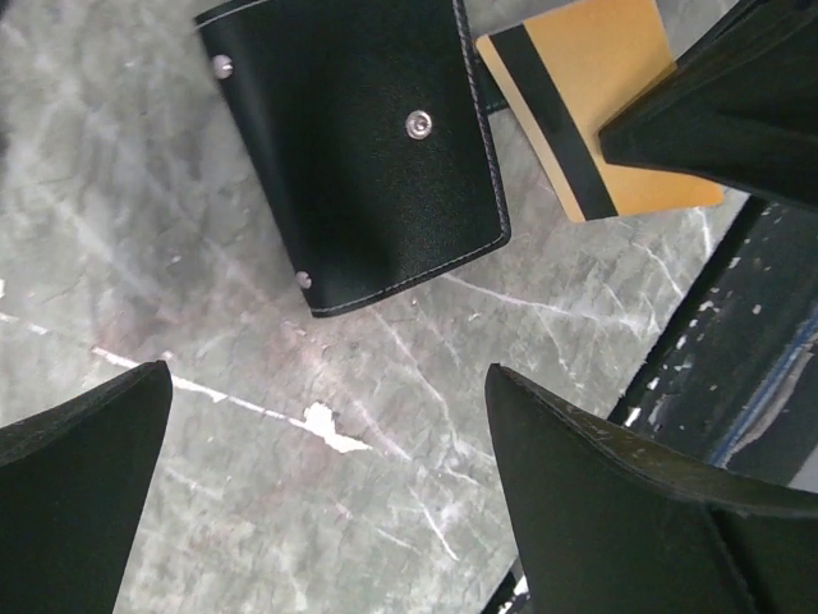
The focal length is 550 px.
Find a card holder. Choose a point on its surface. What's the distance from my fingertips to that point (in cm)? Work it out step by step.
Where the fingertips would meet: at (326, 375), depth ≈ 14.9 cm
Card holder: at (344, 73), depth ≈ 17.3 cm
Ahead = object depth − fingertip depth = 17.3 − 14.9 = 2.4 cm
Right of the fingertips ≈ 0.5 cm
Down from the fingertips ≈ -9.2 cm
Straight-line distance = √(ahead² + right² + down²) = √(2.4² + 0.5² + (-9.2)²) = 9.5 cm
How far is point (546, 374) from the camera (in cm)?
24.4
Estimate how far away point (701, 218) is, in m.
0.236
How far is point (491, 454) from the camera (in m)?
0.251
